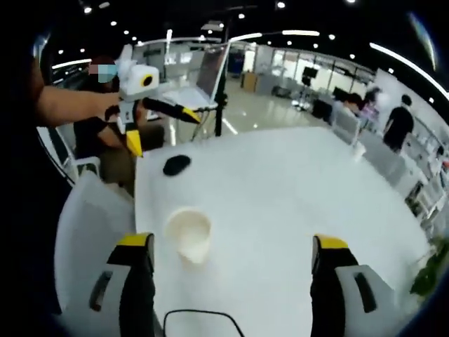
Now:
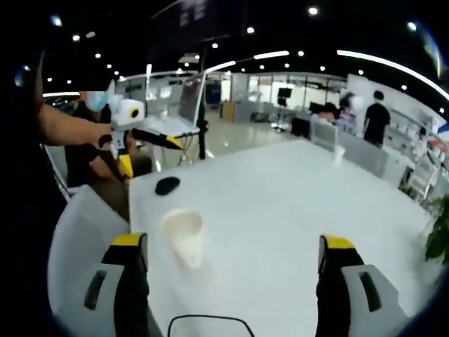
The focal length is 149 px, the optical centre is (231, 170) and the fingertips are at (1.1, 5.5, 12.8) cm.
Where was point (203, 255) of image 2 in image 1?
[208, 251]
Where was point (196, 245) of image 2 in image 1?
[202, 246]
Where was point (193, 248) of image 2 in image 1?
[198, 250]
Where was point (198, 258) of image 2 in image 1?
[202, 254]
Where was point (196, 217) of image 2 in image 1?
[203, 219]
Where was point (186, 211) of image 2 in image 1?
[192, 211]
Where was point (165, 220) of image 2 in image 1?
[171, 218]
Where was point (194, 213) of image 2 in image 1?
[201, 215]
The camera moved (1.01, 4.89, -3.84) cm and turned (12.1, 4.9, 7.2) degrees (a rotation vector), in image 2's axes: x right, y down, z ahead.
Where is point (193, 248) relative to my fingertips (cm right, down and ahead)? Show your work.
Match in image 1: (198, 250)
Lens distortion: noticeable, but triangulation still works here
Corrected for the turn = (198, 250) rotated by (-12.1, -4.9, -7.2) degrees = (192, 304)
Parallax in y = 304 - 248 = 56 px
Pixels from centre = 304 - 170 = 134 px
Depth = (focal length * move down - pixels from centre * move ahead) / parallax = (149 * 4.89 - 134 * (-3.84)) / 56 = (728.61 - (-514.56)) / 56 = 1243.17 / 56 = 22.2 cm
Right of the camera ~ -6.3 cm
Down from the camera ~ 13.1 cm
Offset = (right, down, depth) - fingertips = (-6.3, 13.1, 22.2) - (1.1, 5.5, 12.8) = (-7.4, 7.6, 9.4) cm
If I closed now, would that point be between the fingertips? no
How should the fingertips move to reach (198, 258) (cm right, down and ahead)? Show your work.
Match in image 1: (202, 254)
Lens distortion: noticeable, but triangulation still works here
Corrected for the turn = (202, 254) rotated by (-12.1, -4.9, -7.2) degrees = (198, 309)
Parallax in y = 309 - 258 = 51 px
Pixels from centre = 309 - 170 = 139 px
Depth = (focal length * move down - pixels from centre * move ahead) / parallax = (149 * 4.89 - 139 * (-3.84)) / 51 = (728.61 - (-533.76)) / 51 = 1262.37 / 51 = 24.8 cm
Right of the camera ~ -6.4 cm
Down from the camera ~ 16.9 cm
Offset = (right, down, depth) - fingertips = (-6.4, 16.9, 24.8) - (1.1, 5.5, 12.8) = (-7.5, 11.4, 12.0) cm
If I closed now, would that point be between the fingertips? no
